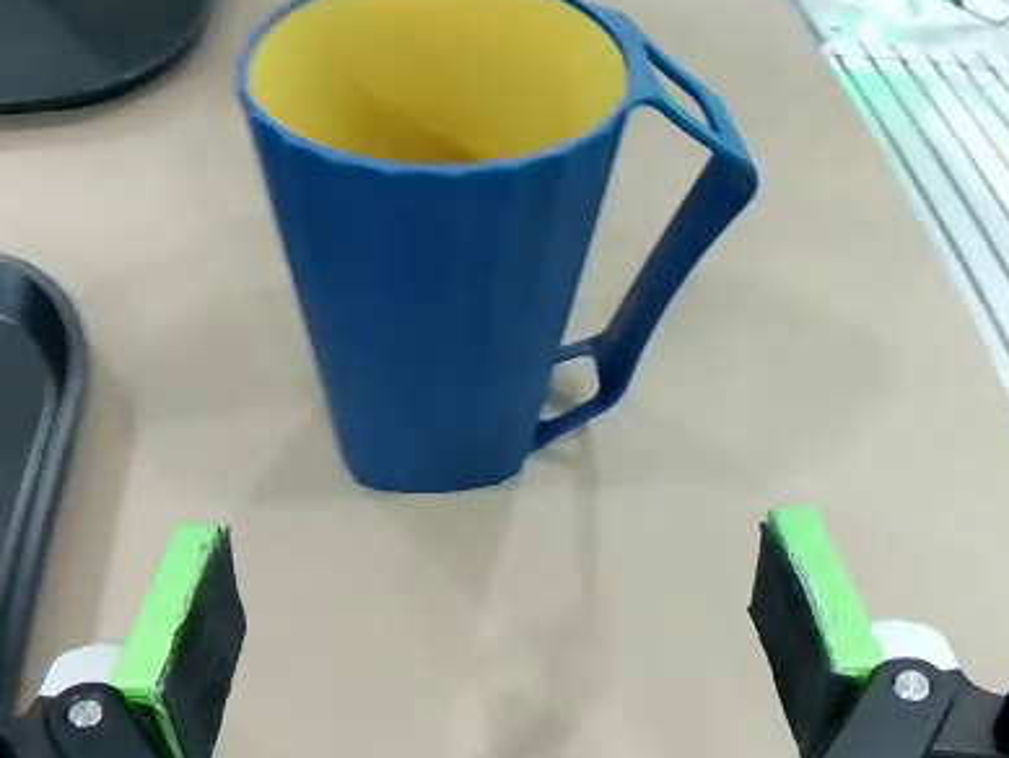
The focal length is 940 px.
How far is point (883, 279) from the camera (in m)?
0.311
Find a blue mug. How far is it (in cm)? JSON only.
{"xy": [437, 112], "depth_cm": 22.4}
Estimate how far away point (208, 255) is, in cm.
30.1
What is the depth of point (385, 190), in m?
0.158
